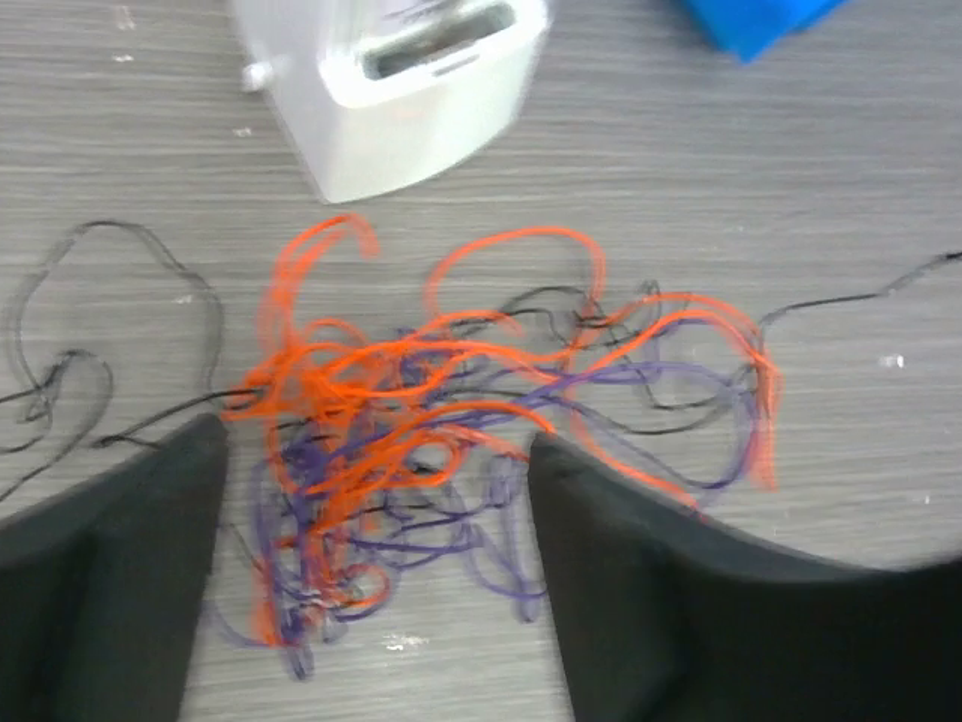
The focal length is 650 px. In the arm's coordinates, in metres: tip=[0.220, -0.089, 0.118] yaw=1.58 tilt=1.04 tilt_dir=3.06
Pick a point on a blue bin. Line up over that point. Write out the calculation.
Blue bin: pixel (732, 29)
Where the gripper would land: (337, 452)
Gap right in the image ≈ 0.159 m
Gap up in the image ≈ 0.173 m
Image right, in the arm's axes = (cos(yaw), sin(yaw)) = (cos(1.58), sin(1.58)) = (-0.009, 1.000)
Image up, in the arm's axes = (-sin(yaw), cos(yaw)) = (-1.000, -0.009)
Move = gap right × image right + gap up × image up = 0.159 × (-0.009, 1.000) + 0.173 × (-1.000, -0.009) = (-0.174, 0.157) m
Target = tip + move = (0.220, -0.089) + (-0.174, 0.157) = (0.046, 0.068) m
Length of the move = √((-0.174)² + 0.157²) = 0.234 m
Lined up already (within 0.02 m)? 0.234 ≥ 0.02, so no
